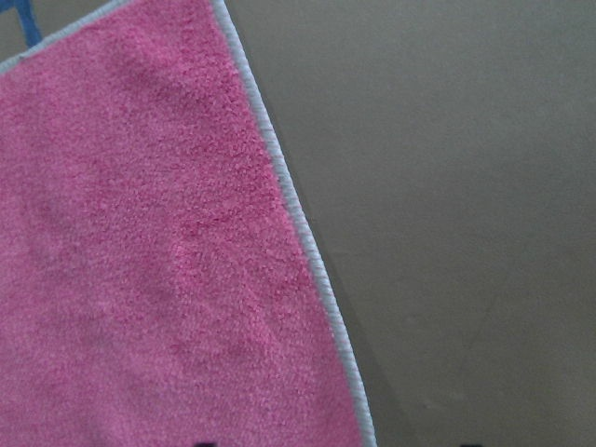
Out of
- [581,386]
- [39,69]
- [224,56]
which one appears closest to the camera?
[581,386]

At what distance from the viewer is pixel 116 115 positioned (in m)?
0.214

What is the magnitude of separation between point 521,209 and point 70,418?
23.4 centimetres

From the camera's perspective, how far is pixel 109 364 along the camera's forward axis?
0.211 meters

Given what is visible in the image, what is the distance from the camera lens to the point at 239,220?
0.652 ft

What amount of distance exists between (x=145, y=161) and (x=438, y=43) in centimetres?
14.5

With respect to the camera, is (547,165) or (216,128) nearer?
(547,165)

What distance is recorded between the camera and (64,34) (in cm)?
22.4

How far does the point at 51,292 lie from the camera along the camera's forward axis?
0.719 feet

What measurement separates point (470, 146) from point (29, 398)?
0.247 metres

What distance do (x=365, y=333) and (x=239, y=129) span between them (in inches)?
4.27

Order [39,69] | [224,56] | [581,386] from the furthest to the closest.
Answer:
[39,69] > [224,56] > [581,386]

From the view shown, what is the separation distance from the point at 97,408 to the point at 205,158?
134mm

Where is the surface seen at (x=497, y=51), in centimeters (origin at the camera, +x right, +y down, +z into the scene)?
(8.3, -7.2, 18.1)

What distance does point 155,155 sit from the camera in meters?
0.208

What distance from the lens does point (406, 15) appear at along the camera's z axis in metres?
0.189

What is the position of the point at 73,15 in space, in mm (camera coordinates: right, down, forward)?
(-118, -108, 224)

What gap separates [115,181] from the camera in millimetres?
213

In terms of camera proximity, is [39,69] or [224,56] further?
[39,69]

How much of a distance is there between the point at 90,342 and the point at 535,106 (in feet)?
0.756

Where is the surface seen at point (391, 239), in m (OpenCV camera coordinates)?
(0.040, 0.008, 0.187)

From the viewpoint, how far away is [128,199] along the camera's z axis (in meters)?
0.211

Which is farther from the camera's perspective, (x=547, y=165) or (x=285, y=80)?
(x=285, y=80)
